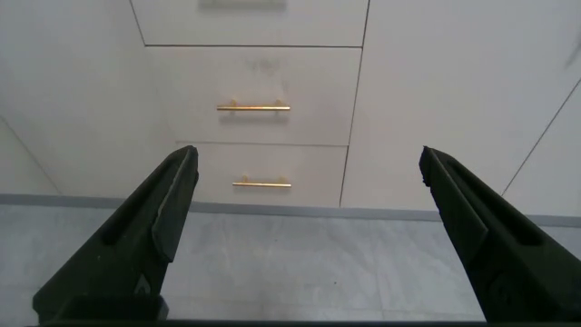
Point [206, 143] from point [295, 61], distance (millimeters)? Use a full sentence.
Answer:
distance from point [206, 143] to point [295, 61] is roughly 287 mm
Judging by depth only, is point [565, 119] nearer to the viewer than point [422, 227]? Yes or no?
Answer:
Yes.
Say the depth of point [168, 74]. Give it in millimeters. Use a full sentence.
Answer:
The depth at point [168, 74] is 575 mm.
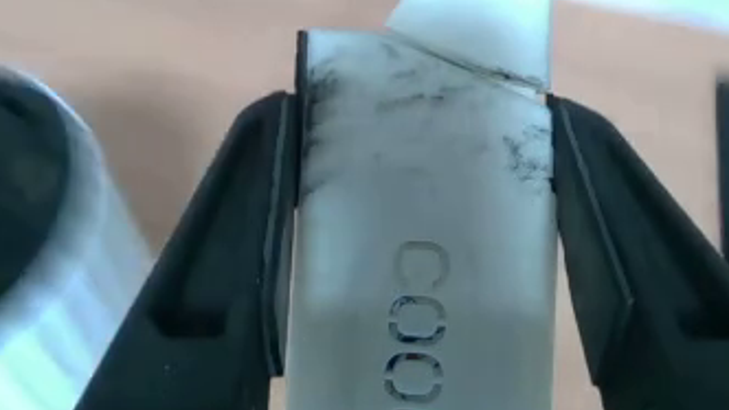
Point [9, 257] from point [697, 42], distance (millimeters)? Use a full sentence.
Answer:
distance from point [9, 257] to point [697, 42] is roughly 558 mm
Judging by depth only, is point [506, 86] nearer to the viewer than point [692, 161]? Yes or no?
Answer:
Yes.
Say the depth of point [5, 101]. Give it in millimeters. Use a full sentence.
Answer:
The depth at point [5, 101] is 295 mm.
